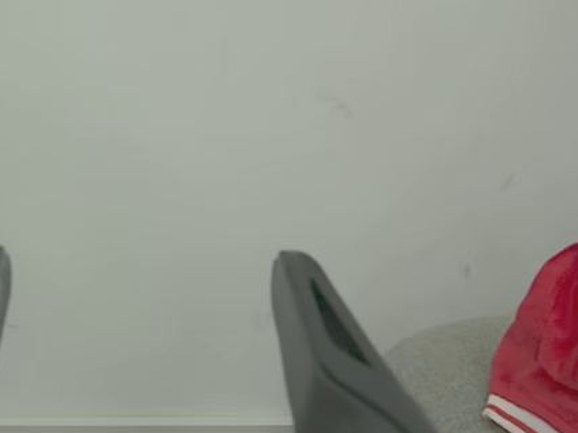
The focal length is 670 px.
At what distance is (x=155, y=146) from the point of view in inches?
25.32

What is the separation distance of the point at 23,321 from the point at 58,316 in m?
0.041

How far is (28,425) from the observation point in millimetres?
754

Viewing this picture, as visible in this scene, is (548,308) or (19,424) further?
(19,424)

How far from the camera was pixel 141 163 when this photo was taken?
2.127 feet

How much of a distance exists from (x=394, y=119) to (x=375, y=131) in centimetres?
2.0

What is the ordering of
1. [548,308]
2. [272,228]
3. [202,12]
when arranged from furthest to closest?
[272,228]
[202,12]
[548,308]

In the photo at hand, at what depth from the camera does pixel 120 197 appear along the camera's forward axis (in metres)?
0.660

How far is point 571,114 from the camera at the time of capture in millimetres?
668

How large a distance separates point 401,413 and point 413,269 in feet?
2.127

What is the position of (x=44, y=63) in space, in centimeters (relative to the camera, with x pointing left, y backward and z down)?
(23.0, -60.2, -14.6)

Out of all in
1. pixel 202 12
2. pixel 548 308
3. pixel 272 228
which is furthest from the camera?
pixel 272 228

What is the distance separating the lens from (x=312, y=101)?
641 mm

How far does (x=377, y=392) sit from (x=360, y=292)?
64.8cm

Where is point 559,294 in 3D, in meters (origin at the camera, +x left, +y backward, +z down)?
(-0.130, -0.359, 0.039)

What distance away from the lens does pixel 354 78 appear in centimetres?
63.7

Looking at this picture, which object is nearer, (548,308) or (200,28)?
(548,308)

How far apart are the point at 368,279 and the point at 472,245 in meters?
0.106

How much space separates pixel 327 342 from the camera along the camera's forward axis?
0.291 feet

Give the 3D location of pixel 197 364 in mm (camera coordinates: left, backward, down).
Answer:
(103, -743, 167)

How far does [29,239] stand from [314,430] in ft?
2.109

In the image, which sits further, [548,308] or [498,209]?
[498,209]

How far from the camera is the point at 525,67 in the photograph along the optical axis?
25.47 inches
